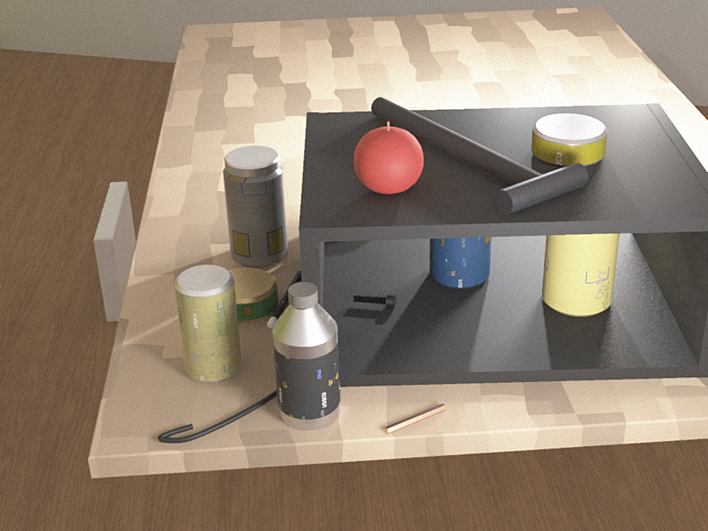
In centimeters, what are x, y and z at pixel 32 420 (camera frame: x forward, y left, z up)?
(264.3, 79.6, -38.2)

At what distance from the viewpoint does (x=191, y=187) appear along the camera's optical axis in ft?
5.461

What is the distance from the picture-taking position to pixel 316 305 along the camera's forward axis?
1098 mm

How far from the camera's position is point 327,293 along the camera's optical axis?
1.353 m

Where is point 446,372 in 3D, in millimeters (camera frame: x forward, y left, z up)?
(1200, -104, -120)

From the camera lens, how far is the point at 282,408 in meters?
1.145

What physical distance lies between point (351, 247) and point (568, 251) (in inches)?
12.88

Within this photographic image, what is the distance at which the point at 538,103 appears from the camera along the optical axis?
1.932 meters

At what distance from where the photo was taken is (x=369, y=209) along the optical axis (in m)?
1.140

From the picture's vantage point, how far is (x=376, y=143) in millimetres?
1132

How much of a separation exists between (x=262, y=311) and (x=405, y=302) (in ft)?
0.587

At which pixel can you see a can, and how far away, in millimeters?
(208, 323), 1176 millimeters

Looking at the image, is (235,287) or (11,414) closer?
(235,287)

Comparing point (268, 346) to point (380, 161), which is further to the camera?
point (268, 346)

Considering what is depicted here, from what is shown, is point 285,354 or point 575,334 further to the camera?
point 575,334

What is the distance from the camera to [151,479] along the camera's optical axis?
2444 mm

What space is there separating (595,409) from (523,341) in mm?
129

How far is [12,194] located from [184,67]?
5.993 ft
